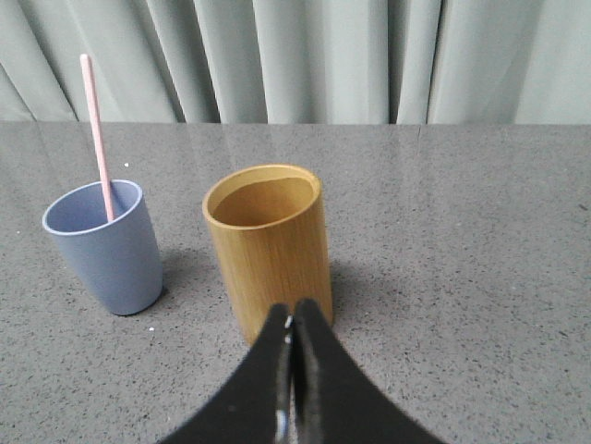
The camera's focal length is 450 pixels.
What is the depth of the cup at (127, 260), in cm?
39.4
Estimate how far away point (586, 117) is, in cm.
59.8
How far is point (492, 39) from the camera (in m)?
0.575
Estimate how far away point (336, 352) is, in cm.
8.6
